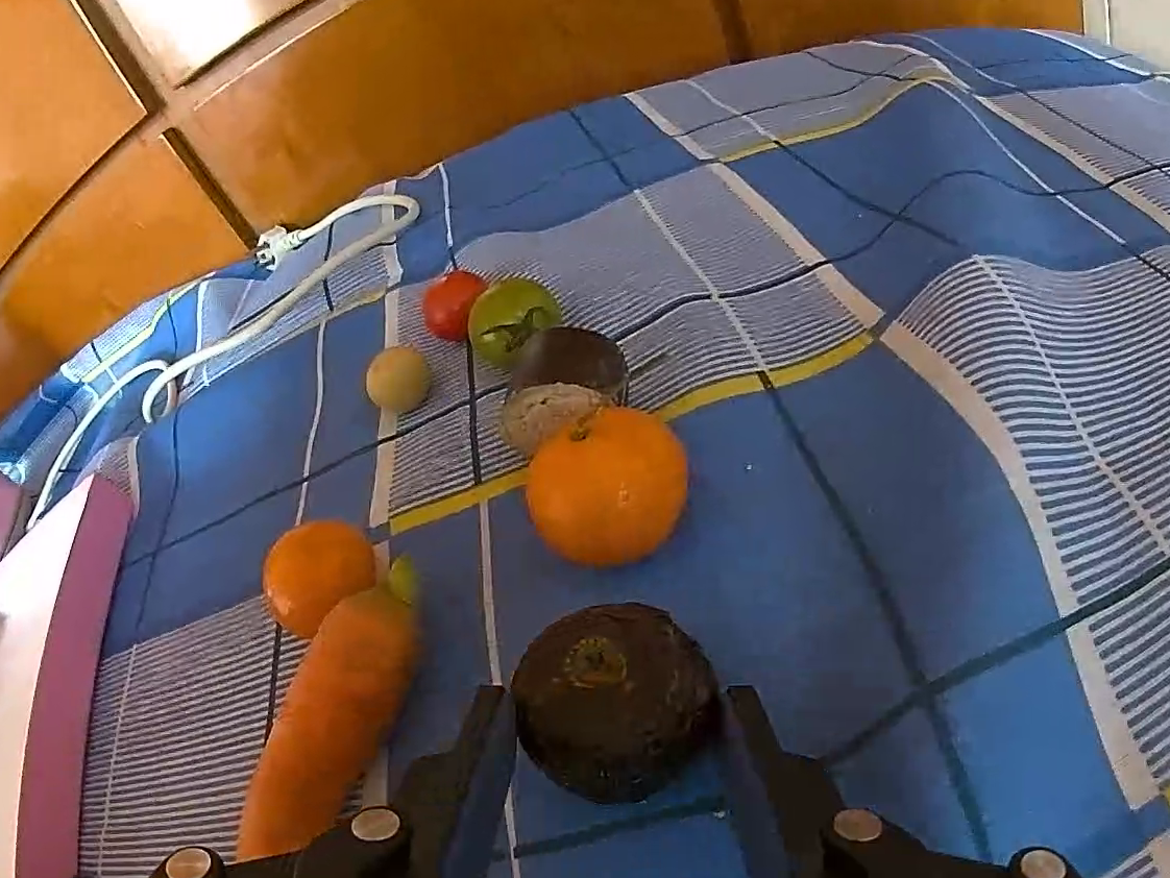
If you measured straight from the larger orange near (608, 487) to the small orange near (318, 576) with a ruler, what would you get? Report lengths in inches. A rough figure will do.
3 in.

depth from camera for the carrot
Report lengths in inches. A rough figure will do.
5 in.

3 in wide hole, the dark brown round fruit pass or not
Yes.

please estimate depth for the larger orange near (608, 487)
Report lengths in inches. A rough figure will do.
6 in.

